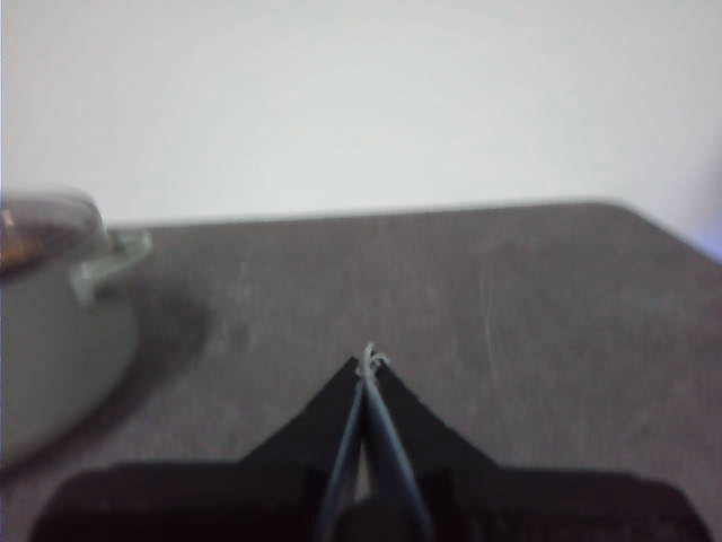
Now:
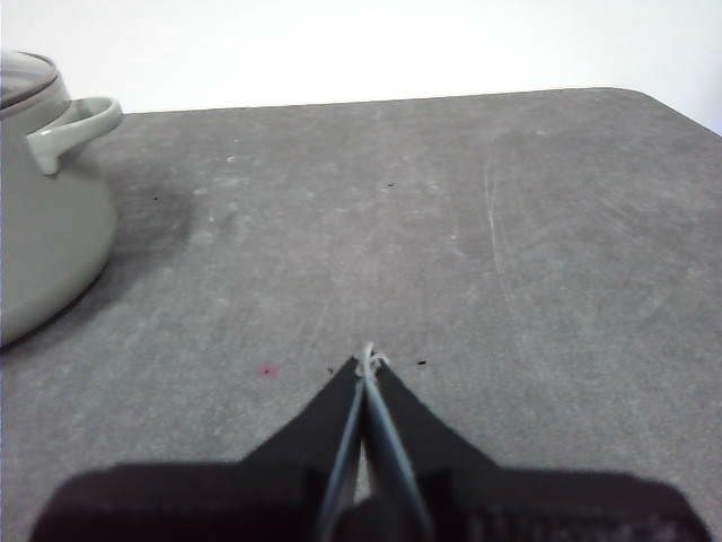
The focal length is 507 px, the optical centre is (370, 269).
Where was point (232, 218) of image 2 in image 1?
[244, 329]
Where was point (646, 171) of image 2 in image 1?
[632, 281]
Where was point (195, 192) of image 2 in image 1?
[210, 304]
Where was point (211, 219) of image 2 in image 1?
[224, 330]
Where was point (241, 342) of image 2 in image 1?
hidden
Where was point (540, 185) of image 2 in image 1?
[533, 295]
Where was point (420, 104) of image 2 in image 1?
[419, 215]
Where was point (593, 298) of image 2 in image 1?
[586, 410]
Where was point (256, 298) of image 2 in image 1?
[265, 410]
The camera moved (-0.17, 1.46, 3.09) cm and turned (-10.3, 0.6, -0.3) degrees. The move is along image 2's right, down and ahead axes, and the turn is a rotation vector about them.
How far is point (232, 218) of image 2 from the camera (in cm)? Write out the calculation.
Match in image 1: (244, 329)
Lens distortion: small
Without the rotation = (244, 329) rotated by (10.3, -0.6, 0.3) degrees = (239, 237)
Disparity in y = 237 - 218 = 19 px
Pixels from centre = 237 - 269 = -32 px
Depth = (focal length * move down - pixels from centre * move ahead) / disparity = (507 * 1.46 - (-32) * 3.09) / 19 = (740.22 - (-98.88)) / 19 = 839.1 / 19 = 44.2 cm
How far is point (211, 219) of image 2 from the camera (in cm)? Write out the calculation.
Match in image 1: (224, 330)
Lens distortion: small
Without the rotation = (224, 330) rotated by (10.3, -0.6, 0.3) degrees = (219, 238)
Disparity in y = 238 - 219 = 19 px
Pixels from centre = 238 - 269 = -31 px
Depth = (focal length * move down - pixels from centre * move ahead) / disparity = (507 * 1.46 - (-31) * 3.09) / 19 = (740.22 - (-95.79)) / 19 = 836.01 / 19 = 44.0 cm
